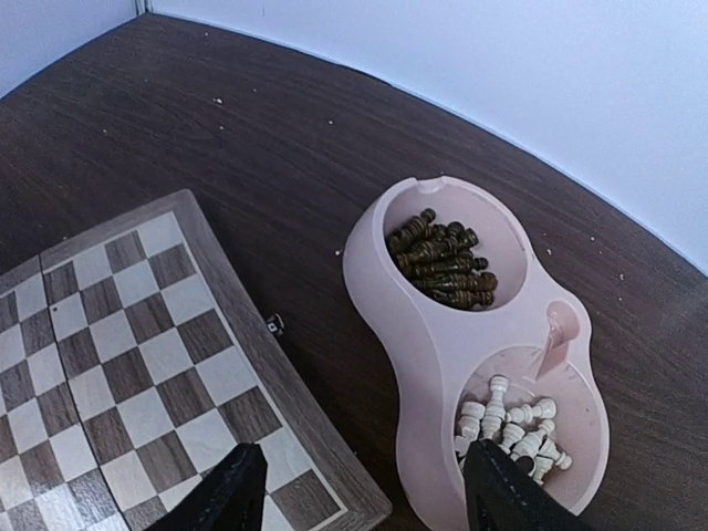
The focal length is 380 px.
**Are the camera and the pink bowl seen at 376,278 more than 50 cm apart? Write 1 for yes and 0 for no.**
0

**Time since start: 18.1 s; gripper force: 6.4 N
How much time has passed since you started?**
18.1 s have passed since the start.

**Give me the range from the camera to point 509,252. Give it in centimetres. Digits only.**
30.4

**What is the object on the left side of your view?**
A checkered chessboard

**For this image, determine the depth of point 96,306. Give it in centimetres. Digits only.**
21.9

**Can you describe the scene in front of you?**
I see a dark wooden table with a checkered game board on the left. To the right is a pale pink plastic container with two open compartments, one holding dark game pieces and the other holding white ones. My two black gripper fingers show at the bottom edge.

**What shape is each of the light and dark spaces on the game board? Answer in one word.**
Square

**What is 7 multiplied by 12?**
It's 84

